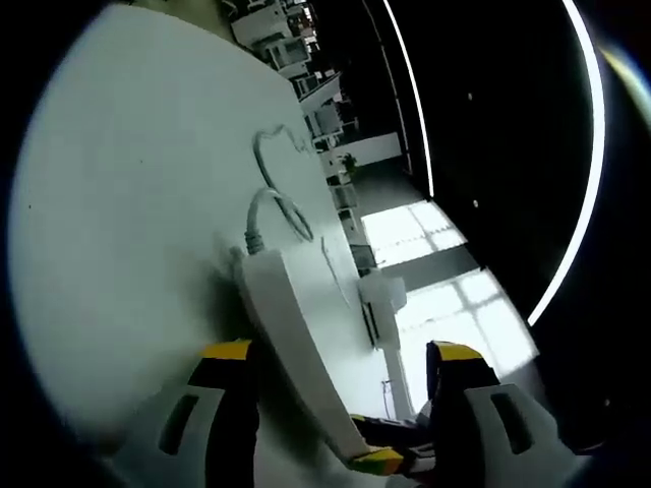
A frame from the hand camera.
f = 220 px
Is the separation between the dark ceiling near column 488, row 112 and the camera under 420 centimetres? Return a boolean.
True

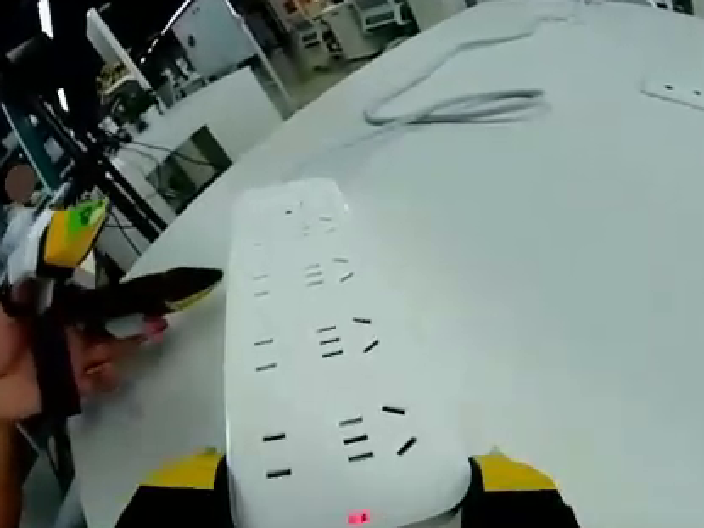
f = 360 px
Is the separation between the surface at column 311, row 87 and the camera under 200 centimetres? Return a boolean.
False

